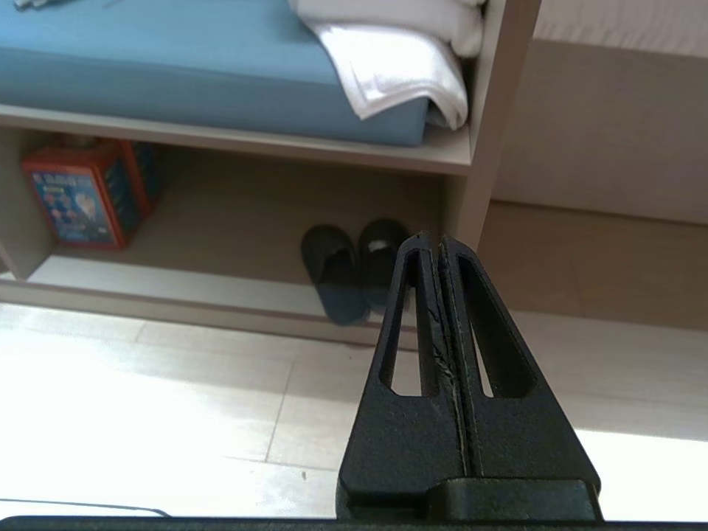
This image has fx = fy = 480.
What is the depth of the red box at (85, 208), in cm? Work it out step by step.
Actual size: about 19.7 cm
Edge pixels: (69, 147), (96, 246)
Apparent size = sqrt((96 - 69)^2 + (246 - 147)^2) = 103 px
Distance from the camera = focal length * actual size / apparent size = 480 * 19.7 / 103 = 91.8 cm
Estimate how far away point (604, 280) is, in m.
1.118
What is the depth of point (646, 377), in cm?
94.0
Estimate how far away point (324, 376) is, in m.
0.886
